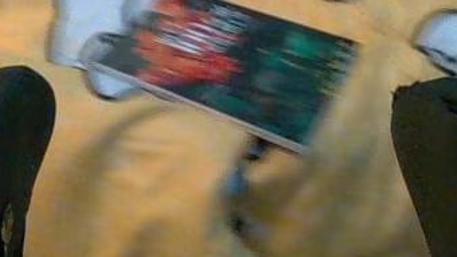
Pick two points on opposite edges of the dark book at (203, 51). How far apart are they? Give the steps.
Physical size: about 19.9 cm
Endpoints: (127, 24), (329, 96)
Size in pixels = sqrt((329 - 127)^2 + (96 - 24)^2) = 214 px
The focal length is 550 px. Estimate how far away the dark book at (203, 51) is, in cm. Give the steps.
Depth = focal length * physical size / size in pixels = 550 * 19.9 / 214 = 51.1 cm
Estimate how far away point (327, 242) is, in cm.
43.4
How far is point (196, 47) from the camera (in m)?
0.49
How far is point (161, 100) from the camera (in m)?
0.43
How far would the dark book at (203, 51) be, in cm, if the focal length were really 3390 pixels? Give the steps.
Depth = focal length * physical size / size in pixels = 3390 * 19.9 / 214 = 315.2 cm
